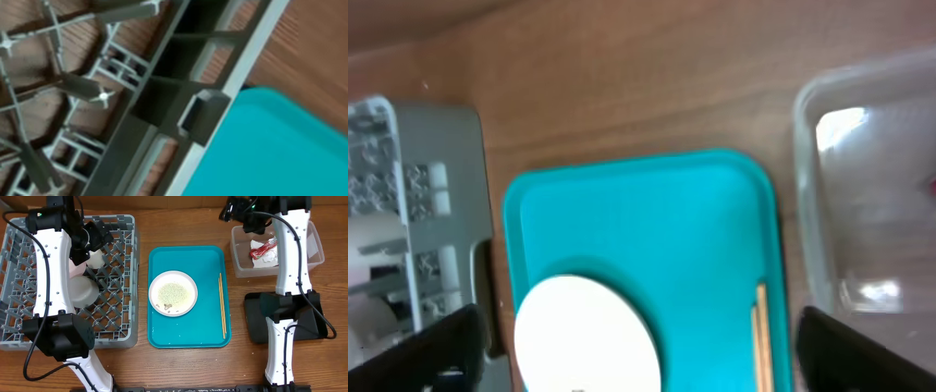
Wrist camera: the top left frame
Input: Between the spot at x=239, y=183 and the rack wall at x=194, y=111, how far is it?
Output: 0.143 m
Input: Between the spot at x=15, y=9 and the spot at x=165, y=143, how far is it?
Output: 0.127 m
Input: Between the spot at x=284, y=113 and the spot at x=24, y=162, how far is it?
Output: 0.218 m
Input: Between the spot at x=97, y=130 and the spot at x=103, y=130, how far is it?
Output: 0.005 m
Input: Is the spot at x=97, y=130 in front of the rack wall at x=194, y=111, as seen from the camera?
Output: no
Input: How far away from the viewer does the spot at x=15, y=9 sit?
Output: 0.264 m
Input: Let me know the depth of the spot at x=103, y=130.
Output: 0.298 m
